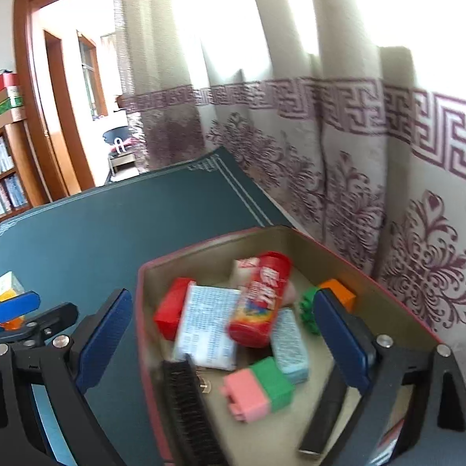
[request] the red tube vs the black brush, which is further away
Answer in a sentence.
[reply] Of the red tube and the black brush, the one farther from the camera is the red tube.
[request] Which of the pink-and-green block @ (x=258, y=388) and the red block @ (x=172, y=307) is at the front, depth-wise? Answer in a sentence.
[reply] The pink-and-green block @ (x=258, y=388) and the red block @ (x=172, y=307) differ in depth, and the closer of them is the pink-and-green block.
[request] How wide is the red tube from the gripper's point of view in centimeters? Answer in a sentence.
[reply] The red tube is approximately 3.4 cm in width.
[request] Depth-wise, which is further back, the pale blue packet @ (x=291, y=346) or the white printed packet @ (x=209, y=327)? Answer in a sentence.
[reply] Of the pale blue packet @ (x=291, y=346) and the white printed packet @ (x=209, y=327), the camera is farther from the white printed packet.
